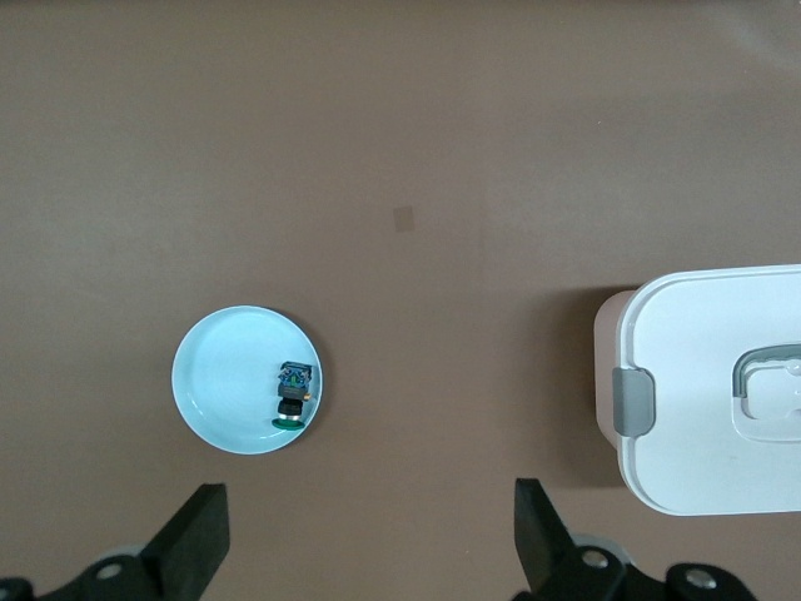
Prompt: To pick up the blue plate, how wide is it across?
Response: 18.4 centimetres.

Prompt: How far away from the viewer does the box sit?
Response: 45.0 centimetres.

